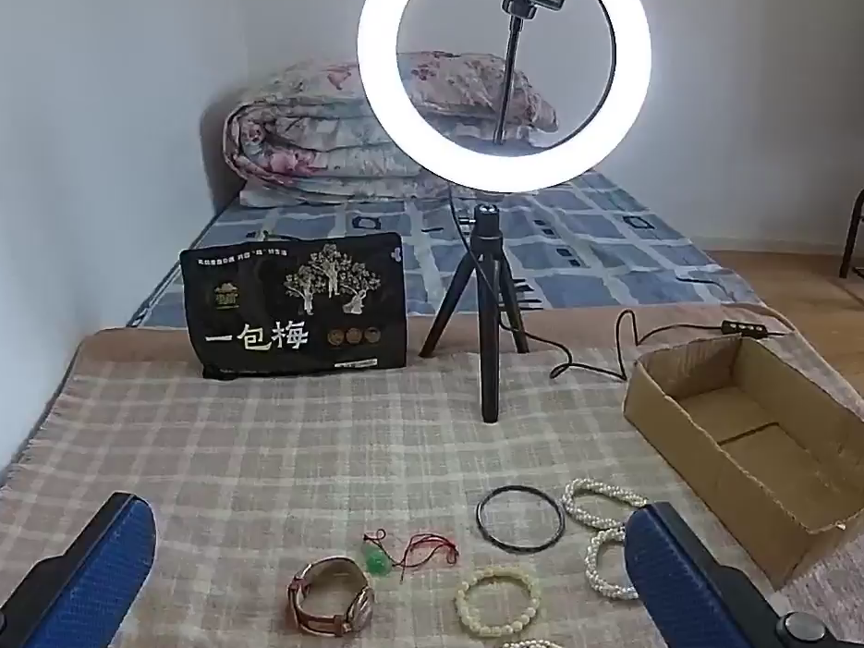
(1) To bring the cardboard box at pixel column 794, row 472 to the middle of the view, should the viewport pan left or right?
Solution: right
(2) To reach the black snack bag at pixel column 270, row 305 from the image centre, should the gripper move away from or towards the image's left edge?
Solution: towards
